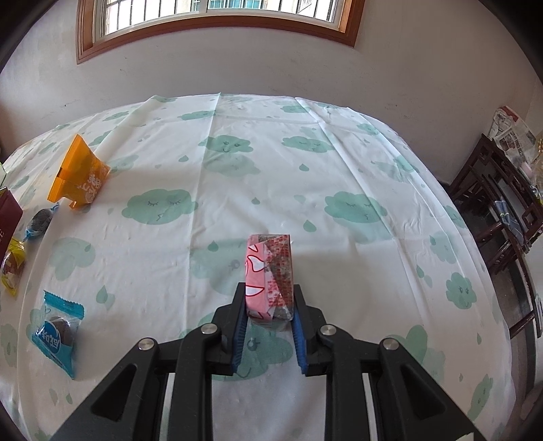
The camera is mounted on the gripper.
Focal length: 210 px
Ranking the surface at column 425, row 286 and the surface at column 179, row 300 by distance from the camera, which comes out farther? Of the surface at column 425, row 286 and the surface at column 179, row 300, the one sitting further away is the surface at column 425, row 286.
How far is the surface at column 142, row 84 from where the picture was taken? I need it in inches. The estimated depth of the surface at column 142, row 84 from the camera is 29.2 in.
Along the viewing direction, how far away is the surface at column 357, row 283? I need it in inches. The surface at column 357, row 283 sits 5.6 in from the camera.
